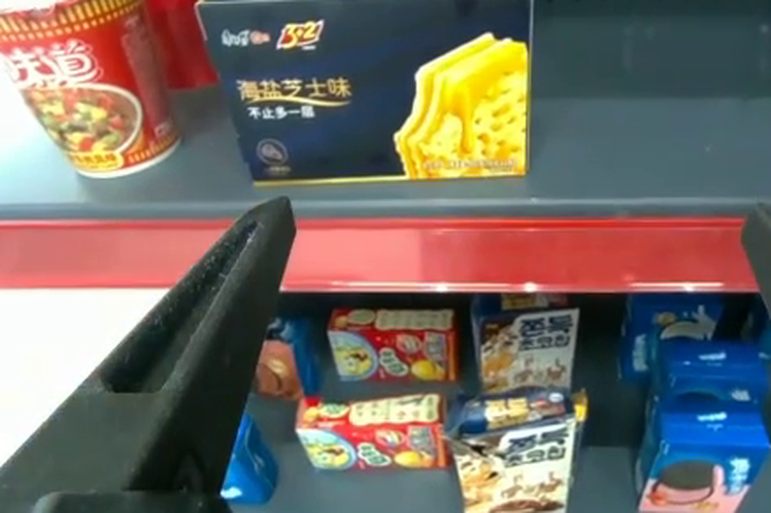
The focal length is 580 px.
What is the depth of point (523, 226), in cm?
30.7
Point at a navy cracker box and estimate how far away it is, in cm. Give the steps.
Pixel: (373, 66)
Edges: (221, 86), (528, 72)
Apparent span = sqrt((528 - 221)**2 + (86 - 72)**2) = 307 px
True span ~ 15.6 cm
Depth = focal length * true span / apparent span = 580 * 15.6 / 307 = 29.5 cm
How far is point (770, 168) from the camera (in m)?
0.33
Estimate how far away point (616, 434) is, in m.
0.65
